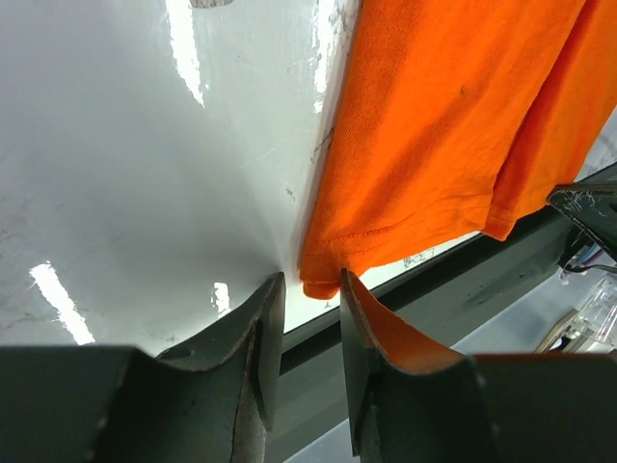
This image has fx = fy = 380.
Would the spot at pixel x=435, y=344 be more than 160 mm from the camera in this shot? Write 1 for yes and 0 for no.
0
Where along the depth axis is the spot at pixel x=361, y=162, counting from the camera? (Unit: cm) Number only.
12.5
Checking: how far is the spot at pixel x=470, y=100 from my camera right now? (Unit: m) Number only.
0.143
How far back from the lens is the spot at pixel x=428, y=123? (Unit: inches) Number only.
5.4
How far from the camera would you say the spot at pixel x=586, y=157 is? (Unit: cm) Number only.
27.4
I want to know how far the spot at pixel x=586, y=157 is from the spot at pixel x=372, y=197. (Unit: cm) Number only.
22.6
